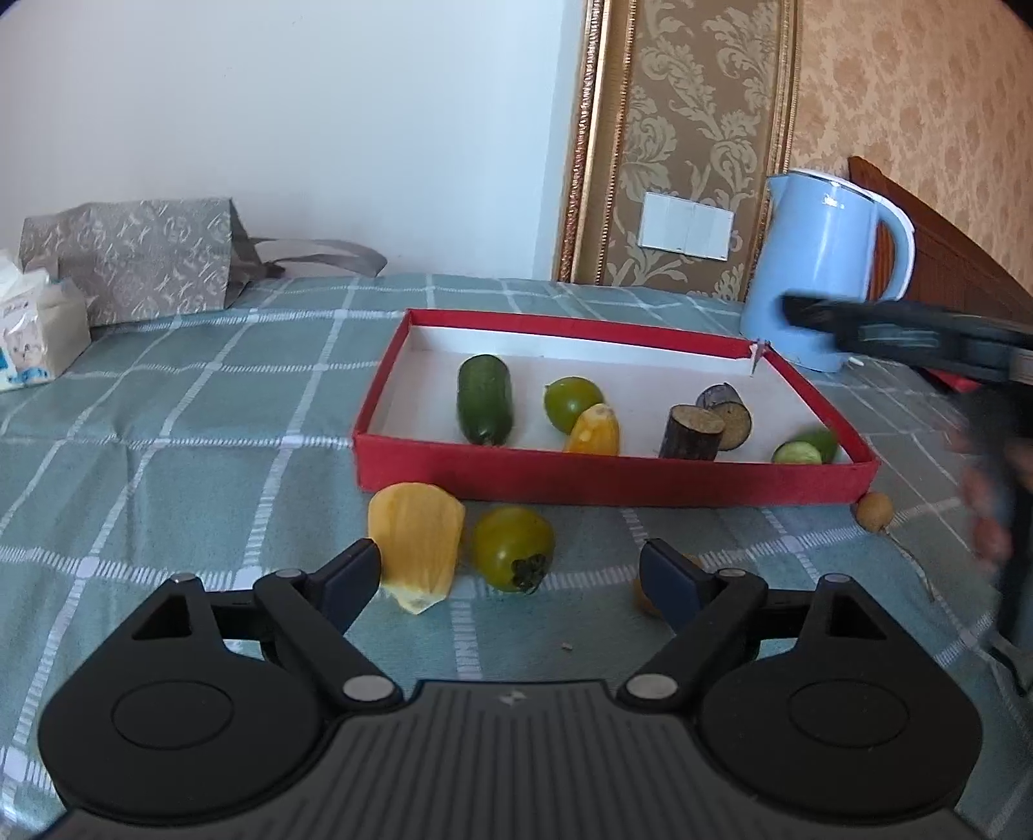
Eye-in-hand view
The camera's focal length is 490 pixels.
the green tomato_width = 3.2cm.
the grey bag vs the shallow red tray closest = The shallow red tray.
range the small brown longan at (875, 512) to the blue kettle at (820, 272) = 34.7cm.
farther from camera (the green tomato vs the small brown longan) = The small brown longan.
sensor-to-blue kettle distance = 45.4cm.
